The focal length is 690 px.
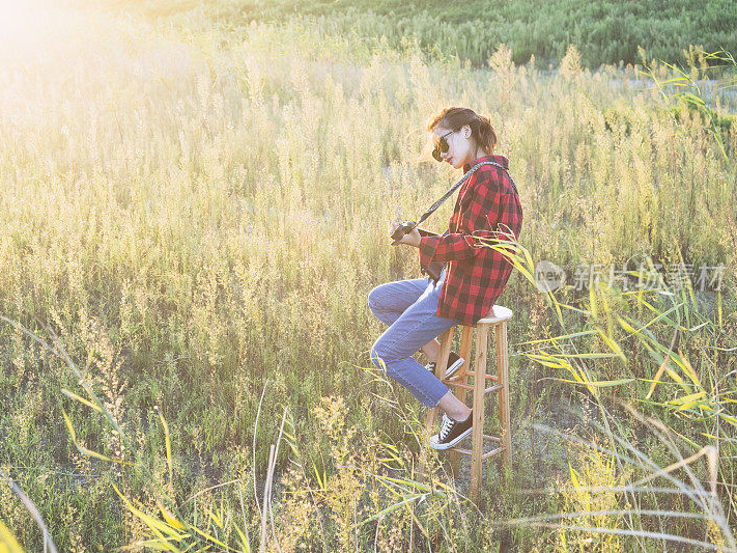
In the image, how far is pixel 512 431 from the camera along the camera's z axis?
3.63 metres

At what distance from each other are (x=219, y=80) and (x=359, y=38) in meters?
4.59

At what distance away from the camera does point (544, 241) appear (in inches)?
196

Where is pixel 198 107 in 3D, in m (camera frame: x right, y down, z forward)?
(-2.07, -2.06, 8.37)

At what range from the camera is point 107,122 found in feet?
24.6

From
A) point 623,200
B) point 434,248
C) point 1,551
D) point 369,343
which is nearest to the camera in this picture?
point 1,551

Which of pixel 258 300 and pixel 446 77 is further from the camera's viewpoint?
pixel 446 77

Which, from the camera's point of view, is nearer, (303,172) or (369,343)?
(369,343)

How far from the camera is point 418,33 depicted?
17.5m

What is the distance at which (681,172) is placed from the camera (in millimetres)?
6224

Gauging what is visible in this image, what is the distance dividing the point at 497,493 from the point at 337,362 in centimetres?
120

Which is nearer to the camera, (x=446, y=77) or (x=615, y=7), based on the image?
(x=446, y=77)

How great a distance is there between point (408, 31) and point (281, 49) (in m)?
8.49

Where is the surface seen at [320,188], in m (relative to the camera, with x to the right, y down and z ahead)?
(-0.42, -0.77, 6.05)

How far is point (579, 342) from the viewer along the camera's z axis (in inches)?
170

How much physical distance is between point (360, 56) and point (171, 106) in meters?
4.82

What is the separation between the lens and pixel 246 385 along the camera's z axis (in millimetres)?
3448

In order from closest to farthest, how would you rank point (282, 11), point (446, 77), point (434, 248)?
1. point (434, 248)
2. point (446, 77)
3. point (282, 11)

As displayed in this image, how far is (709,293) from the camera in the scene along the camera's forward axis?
4.98 metres

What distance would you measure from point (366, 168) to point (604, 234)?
259 centimetres

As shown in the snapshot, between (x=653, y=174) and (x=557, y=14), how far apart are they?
1419 centimetres

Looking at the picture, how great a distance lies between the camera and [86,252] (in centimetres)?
472

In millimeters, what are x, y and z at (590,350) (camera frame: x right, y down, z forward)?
(1277, 424, 4023)
